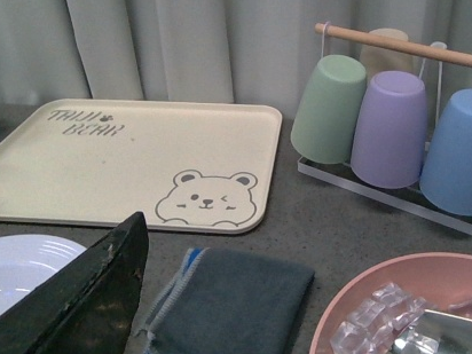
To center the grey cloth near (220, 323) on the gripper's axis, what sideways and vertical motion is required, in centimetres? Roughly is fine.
7 centimetres to the left and 27 centimetres down
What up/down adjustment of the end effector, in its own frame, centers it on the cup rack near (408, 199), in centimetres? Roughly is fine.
26 centimetres down
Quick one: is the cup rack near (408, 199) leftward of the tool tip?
no
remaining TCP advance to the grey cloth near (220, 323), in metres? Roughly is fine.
about 0.17 metres
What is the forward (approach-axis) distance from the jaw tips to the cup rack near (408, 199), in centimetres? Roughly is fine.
about 33 centimetres
